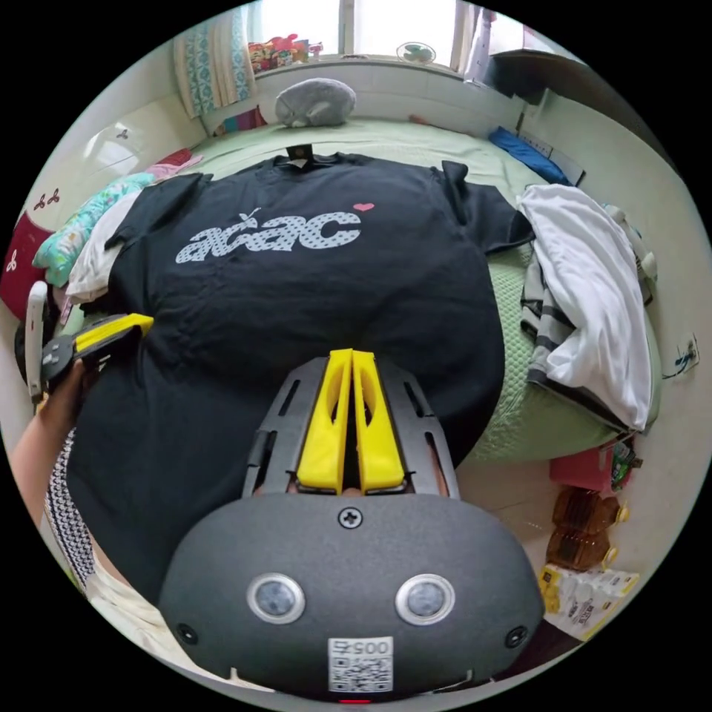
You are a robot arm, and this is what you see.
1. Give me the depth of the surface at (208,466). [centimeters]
13.5 cm.
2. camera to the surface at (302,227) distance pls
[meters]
0.216 m.
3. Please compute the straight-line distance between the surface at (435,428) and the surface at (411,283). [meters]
0.139 m.
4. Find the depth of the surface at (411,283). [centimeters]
17.4 cm.
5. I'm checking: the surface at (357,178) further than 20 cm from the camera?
Yes.
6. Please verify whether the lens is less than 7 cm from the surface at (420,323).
No.
